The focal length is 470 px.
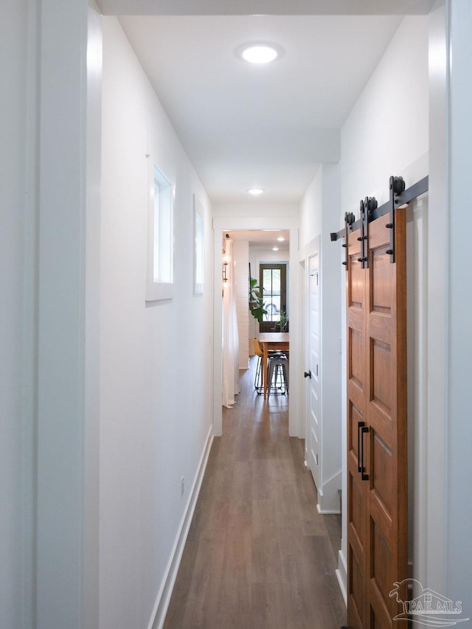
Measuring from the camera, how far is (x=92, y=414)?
1.02 meters

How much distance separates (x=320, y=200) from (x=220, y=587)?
8.79 feet

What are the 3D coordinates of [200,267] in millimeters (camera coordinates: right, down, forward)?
(-314, -423, 4168)

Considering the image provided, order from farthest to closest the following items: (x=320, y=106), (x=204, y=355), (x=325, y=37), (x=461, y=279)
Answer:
1. (x=204, y=355)
2. (x=320, y=106)
3. (x=325, y=37)
4. (x=461, y=279)

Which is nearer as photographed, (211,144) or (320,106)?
(320,106)

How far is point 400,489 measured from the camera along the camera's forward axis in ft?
4.75

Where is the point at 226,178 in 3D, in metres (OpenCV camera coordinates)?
(-0.09, -1.17, 3.99)

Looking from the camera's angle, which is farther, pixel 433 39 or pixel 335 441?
pixel 335 441

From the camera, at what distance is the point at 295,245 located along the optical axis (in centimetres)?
526

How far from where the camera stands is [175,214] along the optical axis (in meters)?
2.74

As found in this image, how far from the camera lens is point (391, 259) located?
1491 mm

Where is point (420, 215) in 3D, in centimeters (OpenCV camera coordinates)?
(57, -30, 142)

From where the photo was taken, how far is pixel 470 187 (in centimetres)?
95

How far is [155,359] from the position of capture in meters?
2.18

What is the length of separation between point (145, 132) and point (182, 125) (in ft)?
2.59

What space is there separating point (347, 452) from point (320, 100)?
1729mm

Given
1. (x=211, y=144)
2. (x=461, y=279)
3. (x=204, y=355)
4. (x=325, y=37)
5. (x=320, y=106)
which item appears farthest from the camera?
(x=204, y=355)

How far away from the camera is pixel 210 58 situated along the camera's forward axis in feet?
6.13

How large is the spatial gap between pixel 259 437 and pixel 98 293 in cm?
451

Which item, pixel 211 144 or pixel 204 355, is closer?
pixel 211 144

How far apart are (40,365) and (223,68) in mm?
1547

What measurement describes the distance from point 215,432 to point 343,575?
2872mm

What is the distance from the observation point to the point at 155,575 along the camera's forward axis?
2158mm
